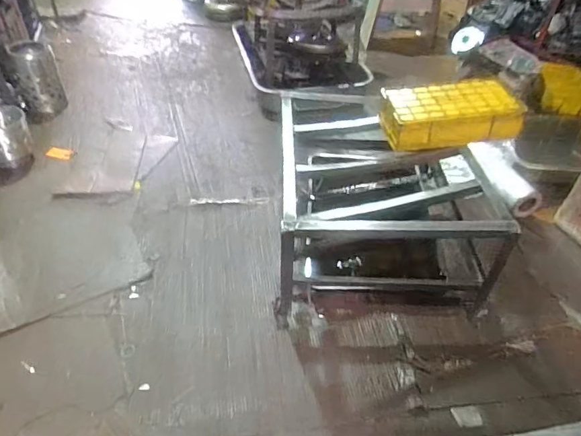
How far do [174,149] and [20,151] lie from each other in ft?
1.661

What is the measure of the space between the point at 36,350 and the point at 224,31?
198.9cm

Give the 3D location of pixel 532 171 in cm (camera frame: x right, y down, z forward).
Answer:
(83.0, -16.0, 151.3)

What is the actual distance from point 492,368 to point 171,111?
1480 millimetres

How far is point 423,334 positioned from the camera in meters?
1.056

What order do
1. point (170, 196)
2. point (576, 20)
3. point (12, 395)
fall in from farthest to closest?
point (576, 20)
point (170, 196)
point (12, 395)

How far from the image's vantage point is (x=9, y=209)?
1.350 metres

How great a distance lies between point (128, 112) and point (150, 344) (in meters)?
1.110

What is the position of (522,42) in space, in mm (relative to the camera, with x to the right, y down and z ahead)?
(1208, -918, 2299)

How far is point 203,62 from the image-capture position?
2.168 metres

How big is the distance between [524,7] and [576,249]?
1633 mm

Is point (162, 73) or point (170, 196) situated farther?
point (162, 73)

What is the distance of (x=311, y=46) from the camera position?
1.942 metres

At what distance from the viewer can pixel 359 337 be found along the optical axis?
1059 mm

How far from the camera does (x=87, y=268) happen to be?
3.864 ft

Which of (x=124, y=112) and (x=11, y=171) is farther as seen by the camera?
(x=124, y=112)

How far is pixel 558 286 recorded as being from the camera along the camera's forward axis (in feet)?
3.787

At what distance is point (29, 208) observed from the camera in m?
1.356

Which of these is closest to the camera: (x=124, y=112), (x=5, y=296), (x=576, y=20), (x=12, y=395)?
(x=12, y=395)

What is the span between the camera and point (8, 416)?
90.6 cm

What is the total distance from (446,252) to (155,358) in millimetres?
761

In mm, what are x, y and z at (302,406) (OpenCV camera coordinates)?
(26, 397, 938)

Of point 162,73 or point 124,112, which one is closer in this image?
point 124,112
